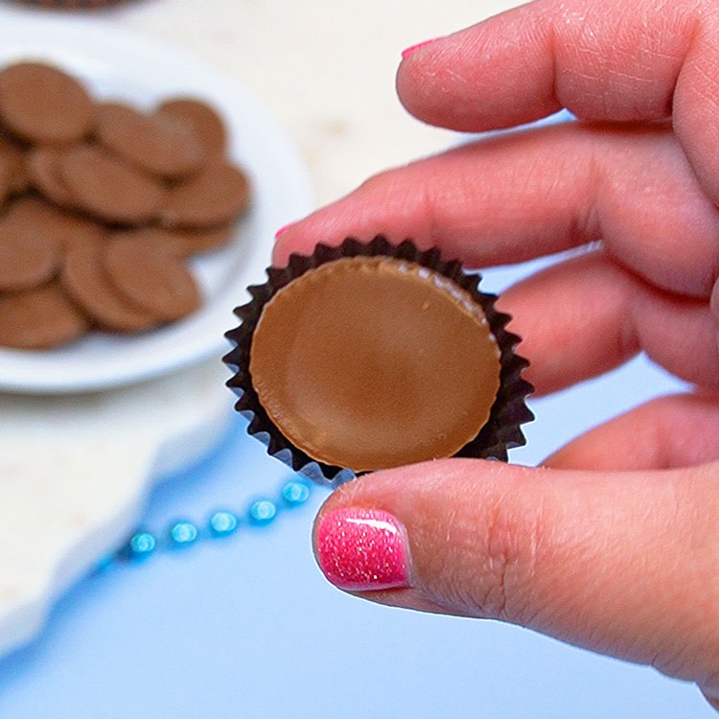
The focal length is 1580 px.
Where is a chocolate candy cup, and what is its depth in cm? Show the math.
Position in the image: (446, 424)
Edges: (224, 360), (529, 386)
Apparent size = √((529 - 224)² + (386 - 360)²) = 306 px
Real size ≈ 4.5 cm
Depth = focal length × real size / apparent size = 1580 × 4.5 / 306 = 23.2 cm
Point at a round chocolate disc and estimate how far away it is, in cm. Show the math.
Position in the image: (374, 364)
Edges: (251, 349), (498, 378)
Apparent size = √((498 - 251)² + (378 - 349)²) = 249 px
Real size ≈ 3.6 cm
Depth = focal length × real size / apparent size = 1580 × 3.6 / 249 = 22.8 cm
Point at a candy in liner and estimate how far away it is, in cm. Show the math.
Position in the image: (426, 274)
Edges: (233, 349), (526, 363)
Apparent size = √((526 - 233)² + (363 - 349)²) = 293 px
Real size ≈ 4.4 cm
Depth = focal length × real size / apparent size = 1580 × 4.4 / 293 = 23.7 cm
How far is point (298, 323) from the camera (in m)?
0.232
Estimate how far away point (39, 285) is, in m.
0.296
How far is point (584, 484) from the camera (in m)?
0.196
